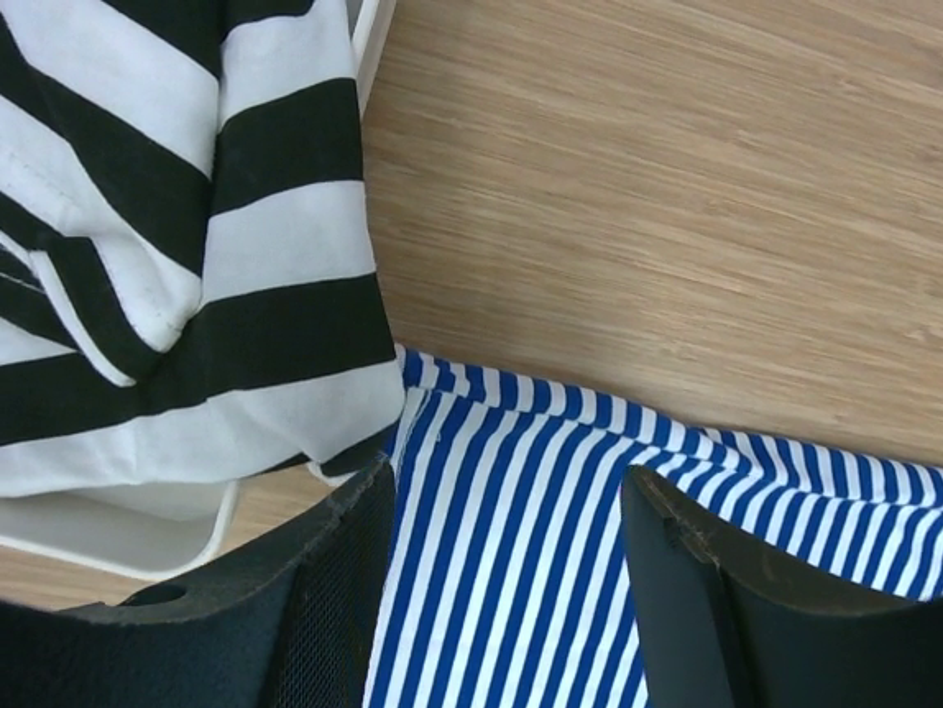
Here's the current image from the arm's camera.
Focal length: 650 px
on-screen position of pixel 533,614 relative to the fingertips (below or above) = below
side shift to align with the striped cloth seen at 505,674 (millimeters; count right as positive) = -4
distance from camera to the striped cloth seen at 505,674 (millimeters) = 217
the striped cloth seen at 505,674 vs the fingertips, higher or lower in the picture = lower
